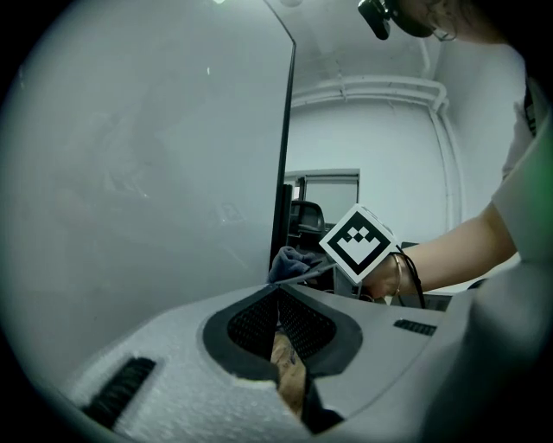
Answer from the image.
1. From this vantage point, how far off is the spot at (169, 150), in millimetres? Write numbers in words.
eighty-eight millimetres
2. Depth of the spot at (356, 220) from the viewer, in millimetres? Write numbers in words.
one hundred thirty-four millimetres
3. Looking at this photo, what's the depth of the spot at (264, 233), in millimetres? Write numbers in words.
two hundred thirty-three millimetres
